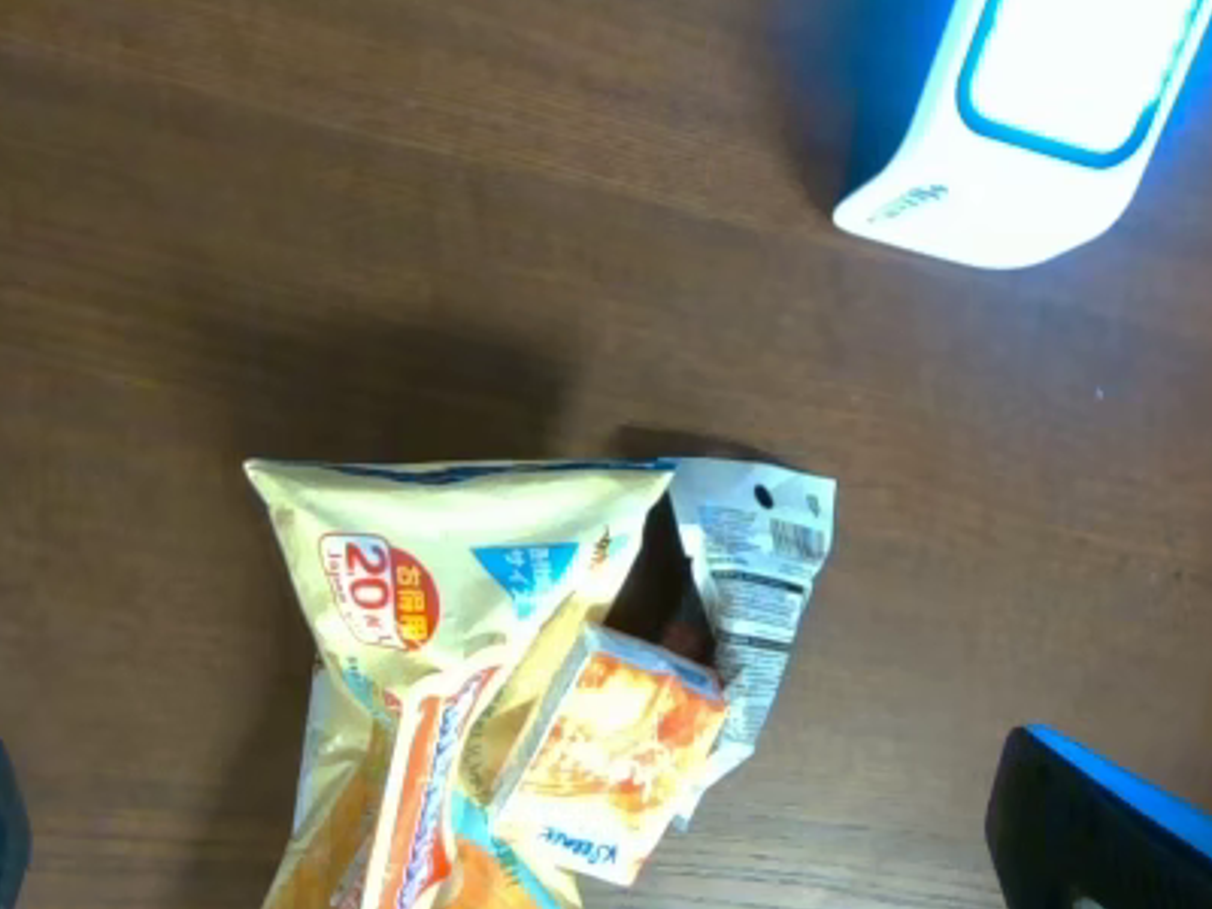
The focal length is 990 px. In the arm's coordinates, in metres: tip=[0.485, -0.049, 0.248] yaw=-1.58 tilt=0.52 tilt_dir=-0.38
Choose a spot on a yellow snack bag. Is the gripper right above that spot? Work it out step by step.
Yellow snack bag: pixel (462, 562)
Going straight down, the gripper lands at: (374, 577)
Gap right in the picture ≈ 0.025 m
Gap up in the picture ≈ 0.003 m
Picture right, in the arm's axes = (cos(yaw), sin(yaw)) = (cos(-1.58), sin(-1.58)) = (-0.009, -1.000)
Picture up, in the arm's axes = (-sin(yaw), cos(yaw)) = (1.000, -0.009)
Move = gap right × picture right + gap up × picture up = 0.025 × (-0.009, -1.000) + 0.003 × (1.000, -0.009) = (0.003, -0.025) m
Target = tip + move = (0.485, -0.049) + (0.003, -0.025) = (0.488, -0.074) m
Length of the move = √(0.003² + (-0.025)²) = 0.025 m
Lined up (within 0.02 m)? 0.025 ≥ 0.02, so no
